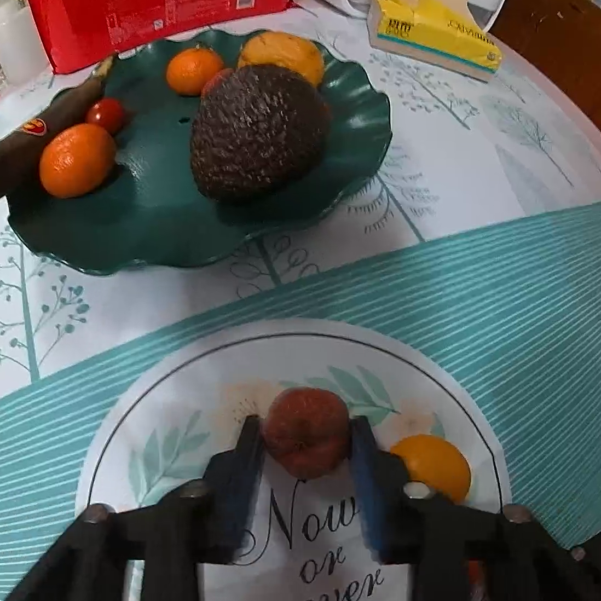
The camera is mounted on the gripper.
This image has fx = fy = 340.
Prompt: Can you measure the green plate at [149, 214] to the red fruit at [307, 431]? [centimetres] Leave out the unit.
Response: 12.8

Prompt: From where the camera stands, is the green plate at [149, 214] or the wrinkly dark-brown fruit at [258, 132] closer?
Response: wrinkly dark-brown fruit

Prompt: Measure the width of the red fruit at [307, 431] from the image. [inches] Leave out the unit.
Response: 1.2

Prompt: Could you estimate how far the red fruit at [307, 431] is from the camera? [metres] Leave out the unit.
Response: 0.108

